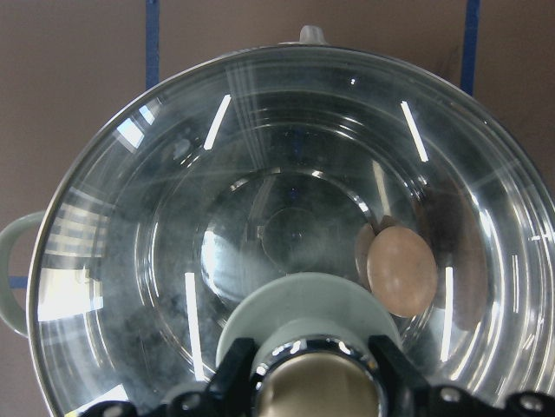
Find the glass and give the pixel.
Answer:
(295, 228)

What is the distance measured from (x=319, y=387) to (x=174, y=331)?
0.148 m

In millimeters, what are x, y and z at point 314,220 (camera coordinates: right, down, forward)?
(21, 9, 264)

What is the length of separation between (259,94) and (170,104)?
0.139 ft

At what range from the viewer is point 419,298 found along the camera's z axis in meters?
0.240

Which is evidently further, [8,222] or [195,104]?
[8,222]

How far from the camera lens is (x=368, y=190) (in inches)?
9.84

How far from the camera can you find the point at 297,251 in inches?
10.53

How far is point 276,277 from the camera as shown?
0.259 metres

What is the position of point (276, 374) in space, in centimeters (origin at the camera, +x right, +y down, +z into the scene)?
(-0.2, 5.1, 12.0)

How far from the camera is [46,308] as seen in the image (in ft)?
0.590

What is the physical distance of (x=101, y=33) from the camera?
0.997 ft

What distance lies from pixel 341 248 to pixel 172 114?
0.138 metres

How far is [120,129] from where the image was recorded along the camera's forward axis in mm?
180

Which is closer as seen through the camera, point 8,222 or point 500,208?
point 500,208

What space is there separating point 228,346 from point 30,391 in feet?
0.956

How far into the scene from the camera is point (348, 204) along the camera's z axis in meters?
0.259

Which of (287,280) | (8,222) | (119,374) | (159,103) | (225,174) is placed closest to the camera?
(287,280)
